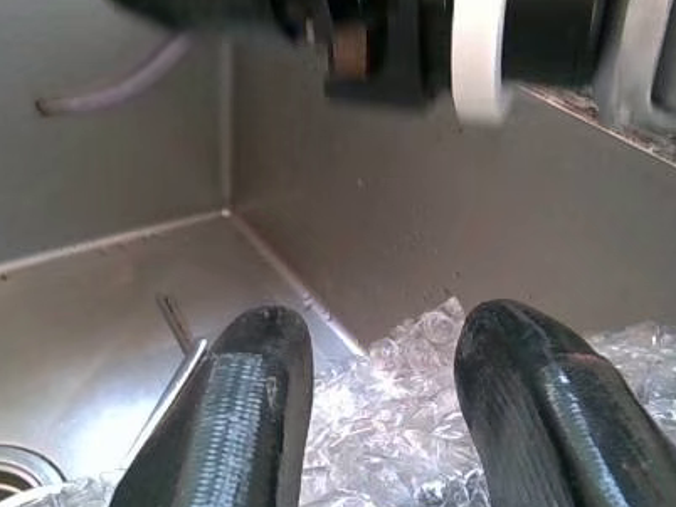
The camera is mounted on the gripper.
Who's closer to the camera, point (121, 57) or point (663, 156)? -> I'd say point (663, 156).
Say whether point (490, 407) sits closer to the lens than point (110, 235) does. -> Yes
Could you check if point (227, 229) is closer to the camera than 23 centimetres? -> No
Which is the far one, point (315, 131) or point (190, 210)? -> Point (190, 210) is further.
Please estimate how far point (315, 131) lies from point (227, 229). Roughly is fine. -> Roughly 15 centimetres in a straight line.
